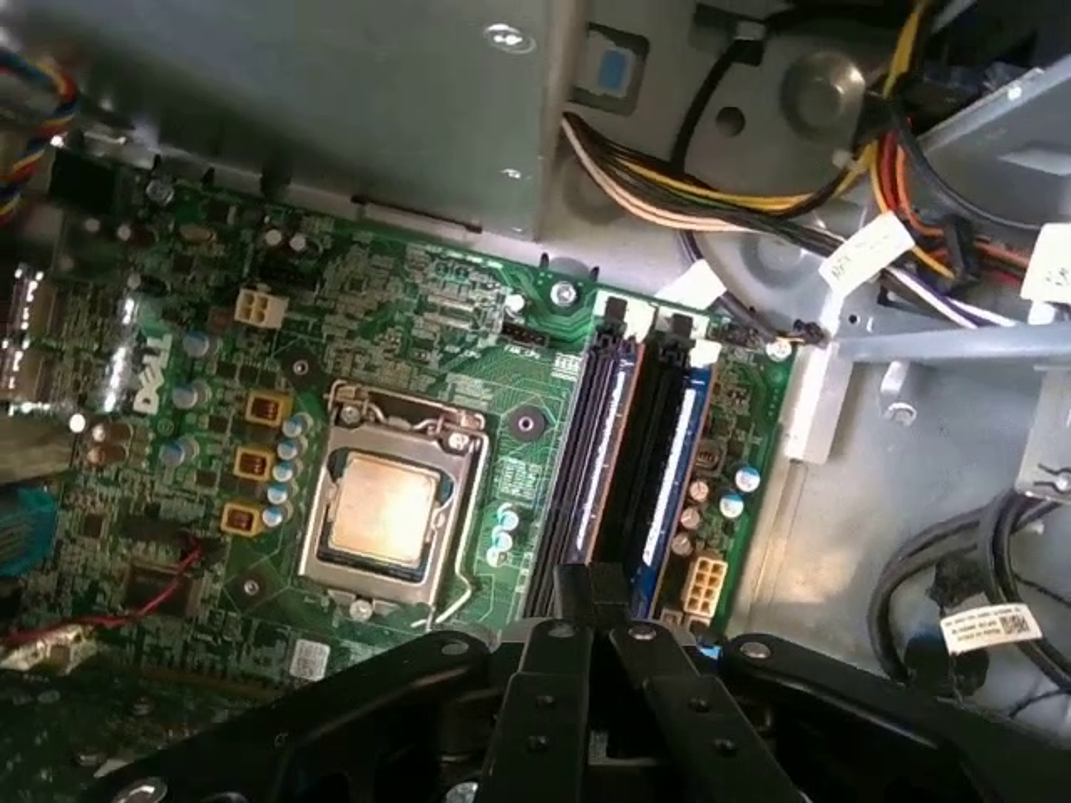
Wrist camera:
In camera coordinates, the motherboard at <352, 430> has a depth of 0.210 metres.
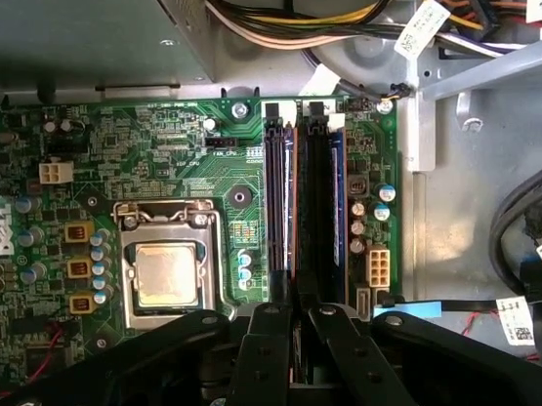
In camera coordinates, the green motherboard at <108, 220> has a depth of 0.195 metres.
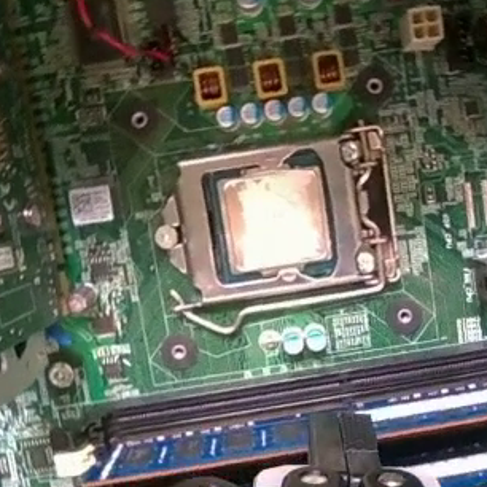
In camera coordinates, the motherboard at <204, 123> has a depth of 0.198 metres.
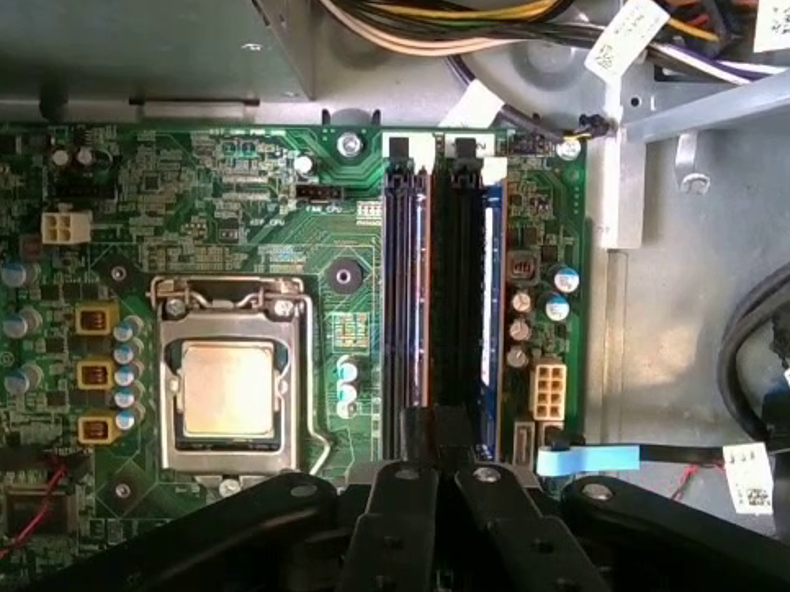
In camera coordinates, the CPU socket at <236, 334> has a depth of 0.211 metres.
